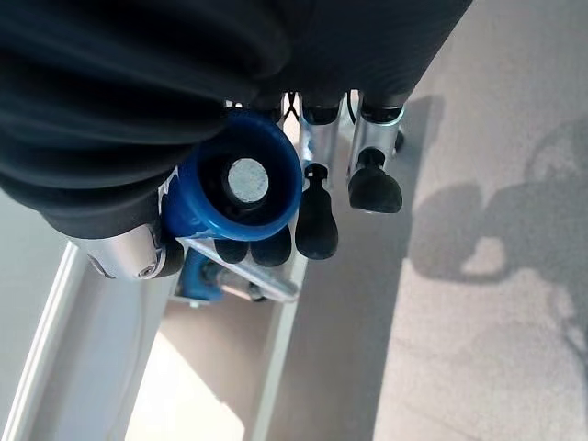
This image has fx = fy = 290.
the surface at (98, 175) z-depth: 6 centimeters.
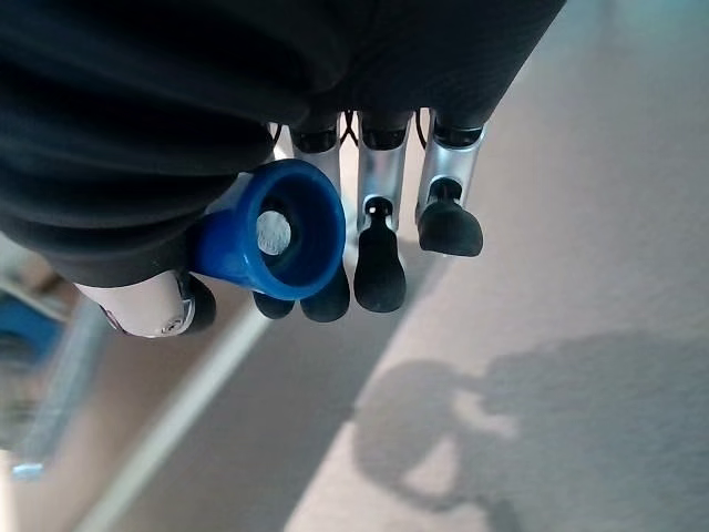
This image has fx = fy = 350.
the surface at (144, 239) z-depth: 8 centimeters.
